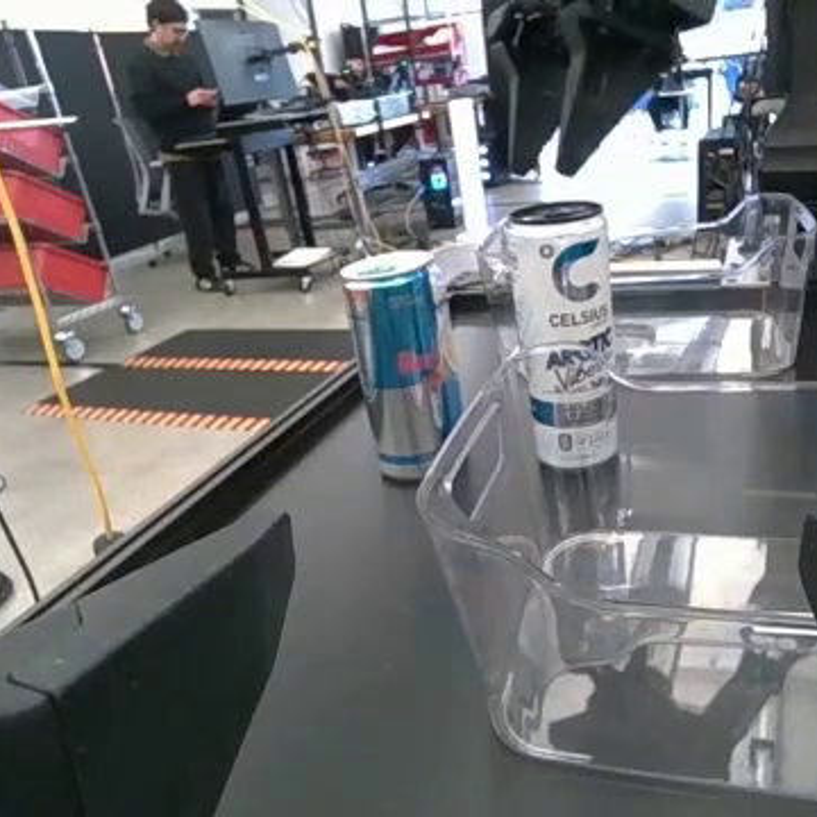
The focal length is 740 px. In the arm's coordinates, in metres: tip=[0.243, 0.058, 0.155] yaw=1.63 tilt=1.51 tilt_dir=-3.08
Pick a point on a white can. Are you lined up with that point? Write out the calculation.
White can: at (561, 393)
Going straight down, the gripper lands: below the image
Gap right in the image: about 0.013 m
Gap up in the image: about 0.243 m
Image right, in the arm's axes = (cos(yaw), sin(yaw)) = (cos(1.63), sin(1.63)) = (-0.059, 0.998)
Image up, in the arm's axes = (-sin(yaw), cos(yaw)) = (-0.998, -0.059)
Move = gap right * image right + gap up * image up = 0.013 * (-0.059, 0.998) + 0.243 * (-0.998, -0.059) = (-0.243, -0.001) m
Goal = tip + move = (0.243, 0.058) + (-0.243, -0.001) = (0.000, 0.057) m
Length of the move = sqrt((-0.243)^2 + (-0.001)^2) = 0.243 m
Lined up (within 0.02 m)? 0.243 >= 0.02, so no
